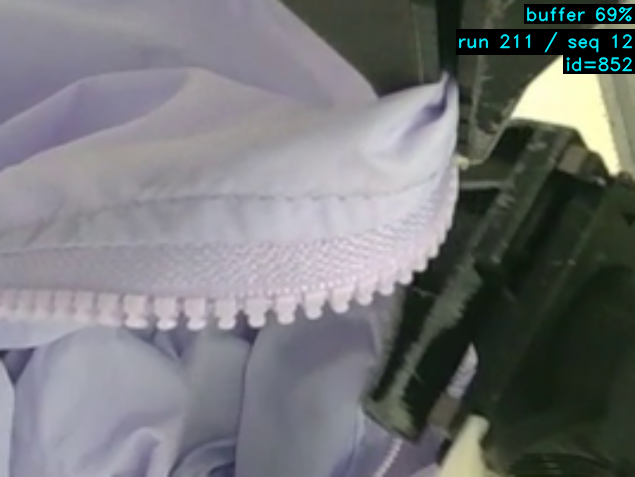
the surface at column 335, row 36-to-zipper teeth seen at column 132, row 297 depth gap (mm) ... 29
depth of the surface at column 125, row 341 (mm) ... 317
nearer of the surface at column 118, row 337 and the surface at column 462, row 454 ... surface at column 462, row 454
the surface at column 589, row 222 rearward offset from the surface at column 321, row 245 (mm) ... 117
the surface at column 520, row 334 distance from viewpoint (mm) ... 234
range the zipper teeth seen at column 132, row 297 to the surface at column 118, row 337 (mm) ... 198
